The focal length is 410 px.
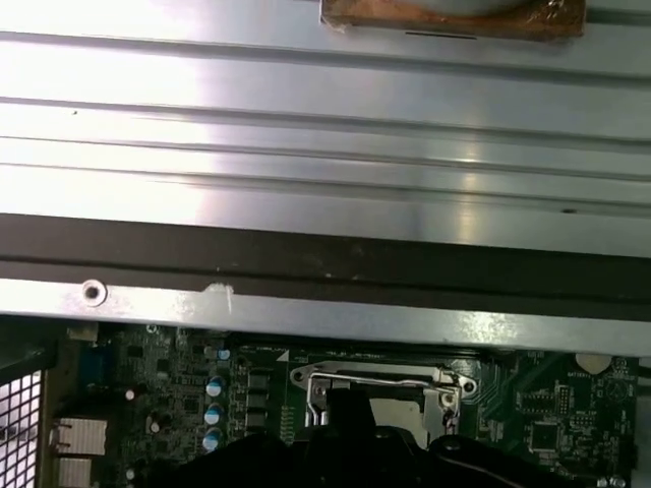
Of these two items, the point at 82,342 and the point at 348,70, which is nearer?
the point at 82,342

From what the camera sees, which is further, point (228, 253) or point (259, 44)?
point (259, 44)

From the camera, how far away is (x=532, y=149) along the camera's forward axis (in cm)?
24.9

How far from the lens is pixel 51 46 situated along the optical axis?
242 millimetres

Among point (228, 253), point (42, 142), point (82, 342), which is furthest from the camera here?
point (42, 142)

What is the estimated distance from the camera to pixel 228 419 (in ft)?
0.724

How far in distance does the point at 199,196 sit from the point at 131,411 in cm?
12.8

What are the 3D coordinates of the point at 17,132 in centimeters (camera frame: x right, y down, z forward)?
(-18.6, -7.0, 24.2)

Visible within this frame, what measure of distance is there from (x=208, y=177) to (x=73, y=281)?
186mm

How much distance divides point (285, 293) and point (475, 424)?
0.648 feet

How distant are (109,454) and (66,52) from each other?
0.233 meters

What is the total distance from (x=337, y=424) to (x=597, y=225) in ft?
0.745

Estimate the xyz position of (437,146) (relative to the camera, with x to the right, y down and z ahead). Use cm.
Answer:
(7.0, -6.2, 24.8)

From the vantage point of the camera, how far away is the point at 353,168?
249 millimetres

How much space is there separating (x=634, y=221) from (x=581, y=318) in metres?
0.239

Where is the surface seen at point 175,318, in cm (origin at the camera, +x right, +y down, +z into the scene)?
(-2.7, 1.3, 7.3)

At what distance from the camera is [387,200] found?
9.96 inches

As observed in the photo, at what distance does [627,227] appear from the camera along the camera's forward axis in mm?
255

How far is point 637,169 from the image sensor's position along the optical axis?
249 mm

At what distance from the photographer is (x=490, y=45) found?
24.6 centimetres

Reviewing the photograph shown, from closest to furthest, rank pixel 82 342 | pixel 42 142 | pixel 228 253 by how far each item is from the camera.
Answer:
pixel 228 253 < pixel 82 342 < pixel 42 142

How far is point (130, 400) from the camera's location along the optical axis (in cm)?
21.9

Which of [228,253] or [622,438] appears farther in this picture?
[622,438]
